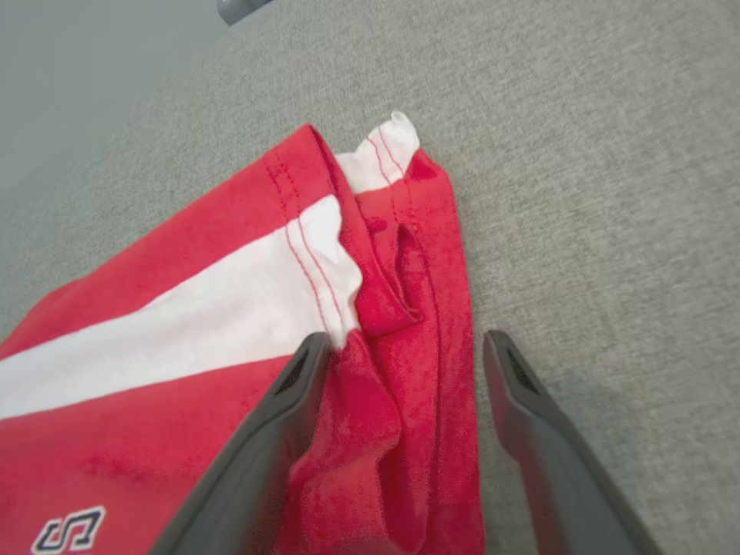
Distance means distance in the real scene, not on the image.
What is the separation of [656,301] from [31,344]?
0.22m

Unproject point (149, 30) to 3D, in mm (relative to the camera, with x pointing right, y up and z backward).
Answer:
(-283, 317, -525)

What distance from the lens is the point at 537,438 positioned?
0.226 feet

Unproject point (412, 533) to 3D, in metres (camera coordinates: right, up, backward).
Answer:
(0.010, -0.060, -0.083)

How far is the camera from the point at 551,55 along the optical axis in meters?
0.12

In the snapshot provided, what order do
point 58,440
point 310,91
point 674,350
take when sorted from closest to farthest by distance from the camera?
point 674,350
point 58,440
point 310,91

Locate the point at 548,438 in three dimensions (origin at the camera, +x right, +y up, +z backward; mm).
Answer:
(34, -31, -67)

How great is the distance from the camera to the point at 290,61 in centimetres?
18.3

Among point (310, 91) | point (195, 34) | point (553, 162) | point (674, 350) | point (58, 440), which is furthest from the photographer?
point (195, 34)

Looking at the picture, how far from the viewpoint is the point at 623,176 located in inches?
3.76

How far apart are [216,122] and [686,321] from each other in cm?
19.8

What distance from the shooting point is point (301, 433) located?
3.21 inches

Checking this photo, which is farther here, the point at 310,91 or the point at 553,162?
the point at 310,91

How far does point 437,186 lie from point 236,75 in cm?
14.1

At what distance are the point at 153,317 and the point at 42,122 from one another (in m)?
0.69

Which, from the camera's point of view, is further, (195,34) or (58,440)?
(195,34)

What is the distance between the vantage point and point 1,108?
585 mm

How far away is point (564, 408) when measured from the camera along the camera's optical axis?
84 millimetres

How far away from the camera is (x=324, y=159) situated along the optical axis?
0.12 meters

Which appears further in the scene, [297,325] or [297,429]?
[297,325]

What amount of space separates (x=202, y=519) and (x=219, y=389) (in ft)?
0.21

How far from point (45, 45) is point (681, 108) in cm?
70.1

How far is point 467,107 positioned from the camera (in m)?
0.13
